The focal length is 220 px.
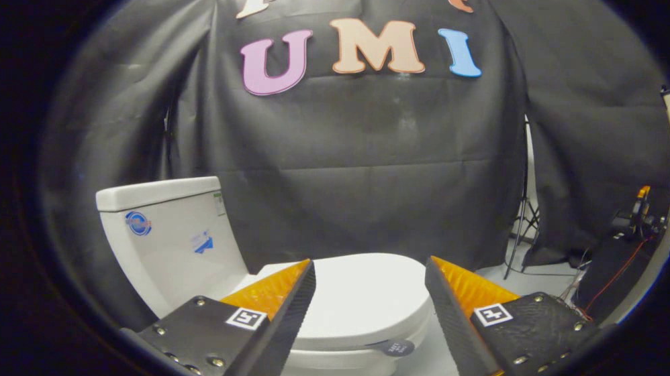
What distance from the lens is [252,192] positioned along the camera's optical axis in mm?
784

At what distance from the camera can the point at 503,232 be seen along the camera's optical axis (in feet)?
2.460

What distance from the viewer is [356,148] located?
73.6 cm

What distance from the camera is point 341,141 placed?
2.430 ft

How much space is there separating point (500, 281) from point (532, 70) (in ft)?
3.785

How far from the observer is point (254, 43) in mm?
730

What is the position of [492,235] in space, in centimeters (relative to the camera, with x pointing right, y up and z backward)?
(65.3, -24.5, -74.0)

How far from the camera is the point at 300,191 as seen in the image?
2.492 ft

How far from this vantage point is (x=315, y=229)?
0.762 metres

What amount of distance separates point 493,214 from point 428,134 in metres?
0.460

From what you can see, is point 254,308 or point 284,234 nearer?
point 254,308

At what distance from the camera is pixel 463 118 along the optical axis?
670mm

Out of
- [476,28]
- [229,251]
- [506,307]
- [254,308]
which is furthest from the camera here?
[476,28]

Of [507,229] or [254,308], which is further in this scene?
[507,229]

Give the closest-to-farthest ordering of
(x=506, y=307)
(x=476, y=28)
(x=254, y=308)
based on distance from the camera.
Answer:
(x=506, y=307) < (x=254, y=308) < (x=476, y=28)

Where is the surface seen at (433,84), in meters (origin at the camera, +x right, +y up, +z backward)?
(0.353, 0.447, -0.679)

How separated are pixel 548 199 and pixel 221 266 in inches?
48.36

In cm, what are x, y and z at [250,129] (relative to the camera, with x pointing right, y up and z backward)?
(-32.7, 24.4, -76.3)

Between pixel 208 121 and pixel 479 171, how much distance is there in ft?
3.534

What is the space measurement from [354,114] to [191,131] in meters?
0.638

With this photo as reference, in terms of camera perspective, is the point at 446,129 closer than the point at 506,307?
No

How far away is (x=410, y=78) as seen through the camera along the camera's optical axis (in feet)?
2.253

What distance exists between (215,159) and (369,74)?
0.689m
